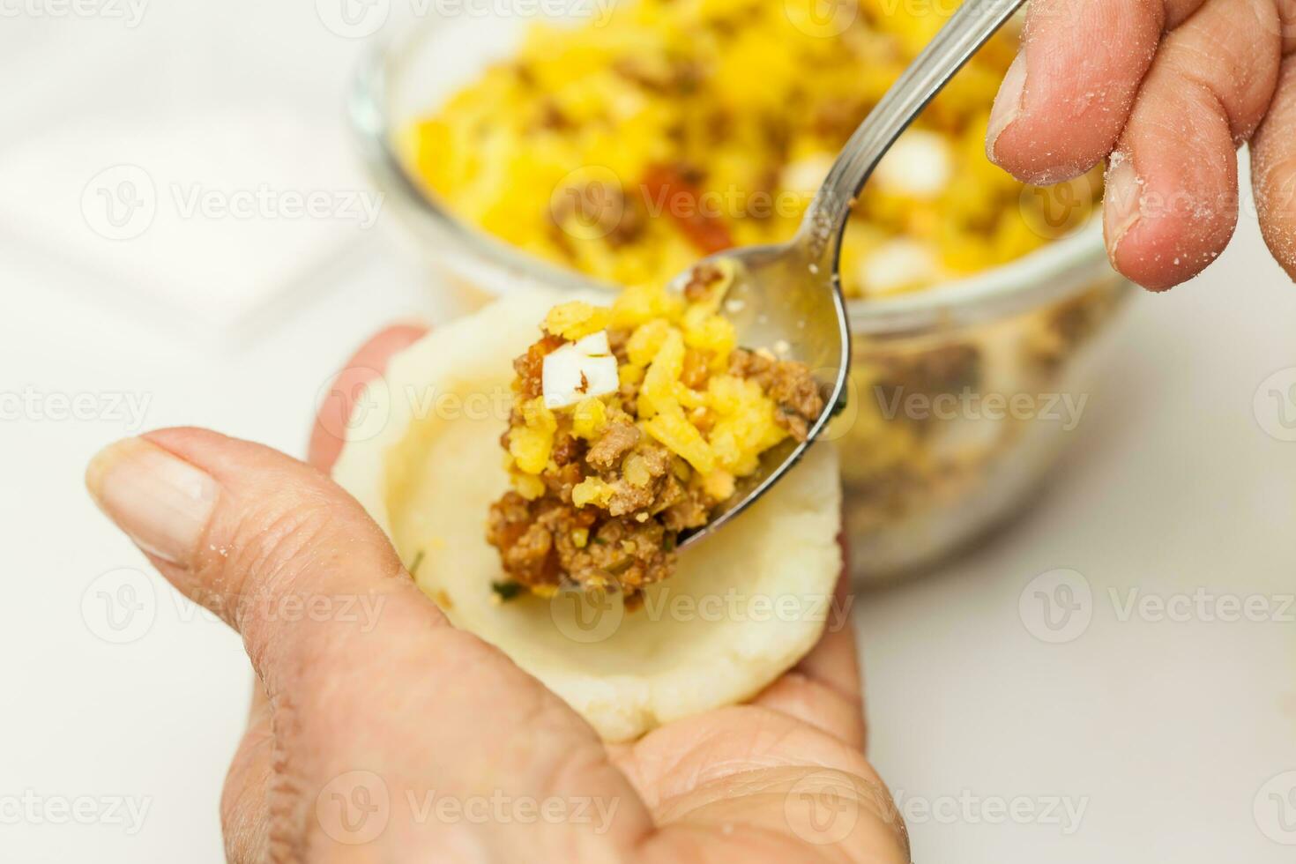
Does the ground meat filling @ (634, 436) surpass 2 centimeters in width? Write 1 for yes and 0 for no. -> 1
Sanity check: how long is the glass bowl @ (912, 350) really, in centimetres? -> 15.1
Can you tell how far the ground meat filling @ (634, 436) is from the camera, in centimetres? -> 26.7
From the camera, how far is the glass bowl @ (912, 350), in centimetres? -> 33.2
